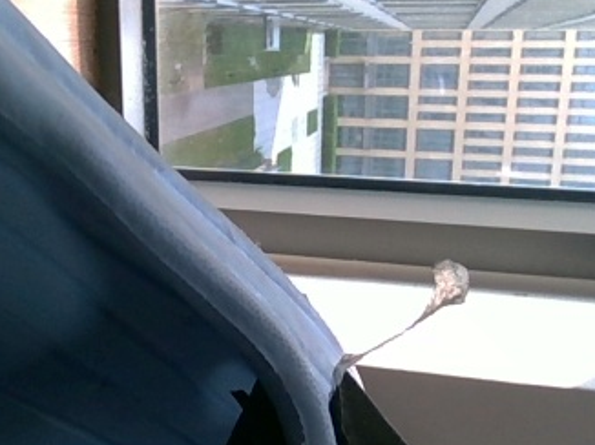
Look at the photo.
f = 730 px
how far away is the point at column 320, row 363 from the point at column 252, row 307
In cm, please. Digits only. 1.2
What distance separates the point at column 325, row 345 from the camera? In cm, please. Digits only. 8.9
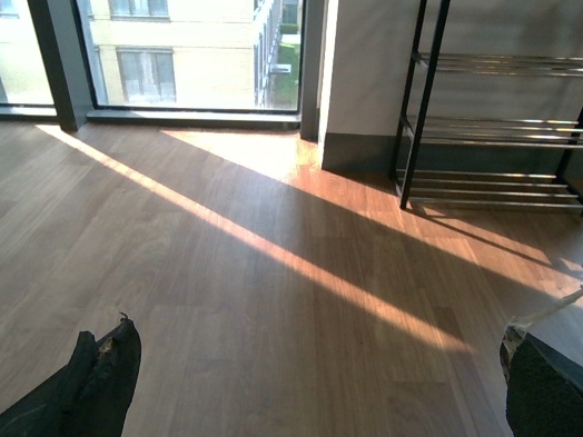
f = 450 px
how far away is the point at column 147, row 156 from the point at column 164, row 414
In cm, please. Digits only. 99.6
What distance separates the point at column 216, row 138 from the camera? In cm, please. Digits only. 160.7
